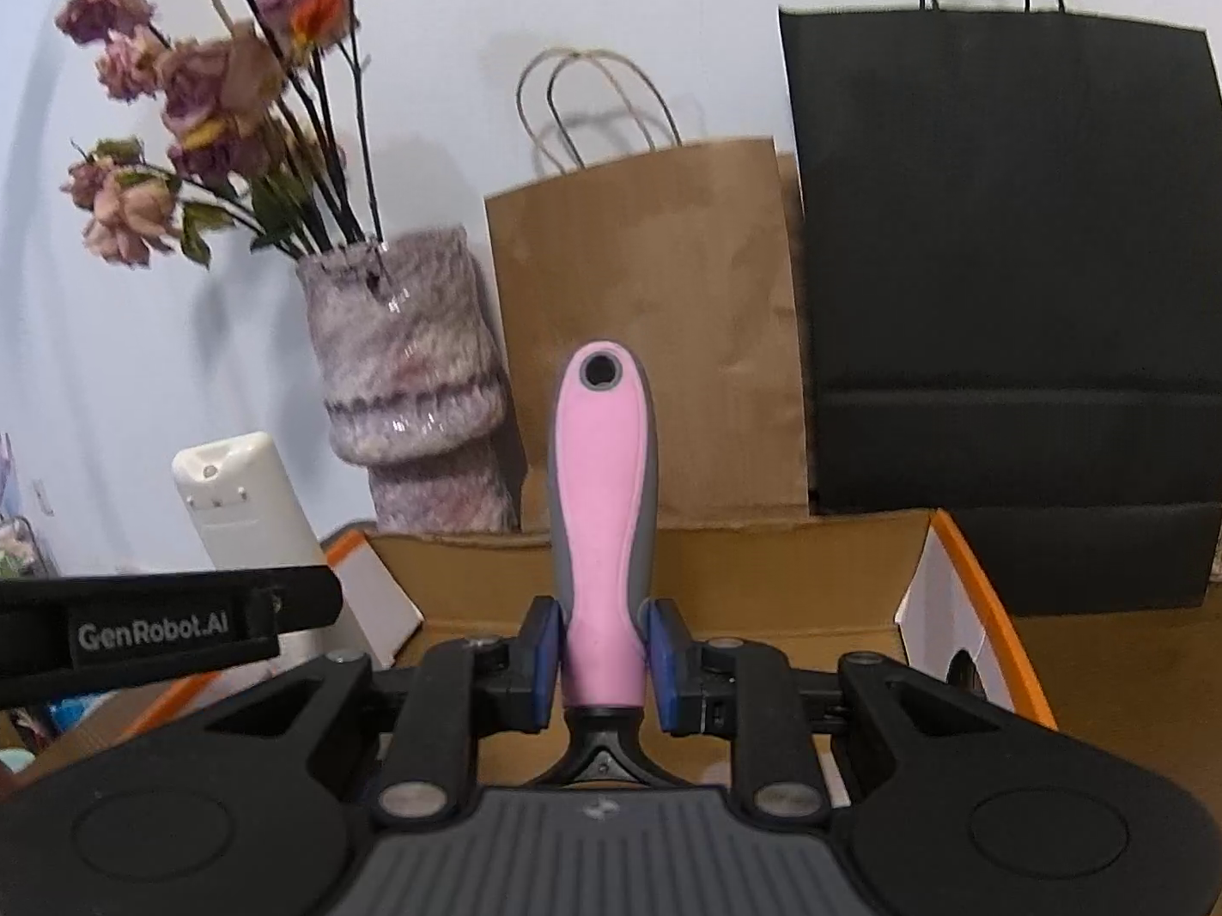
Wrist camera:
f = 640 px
> To centre the black paper bag at (1024,246) in a zoomed-in view, which direction should the image itself be dragged, left or right?
left
> In photo terms, if a rope tied to the black paper bag at (1024,246) is pulled leftwards, does the black paper bag at (1024,246) move toward the centre or away from the centre?
toward the centre
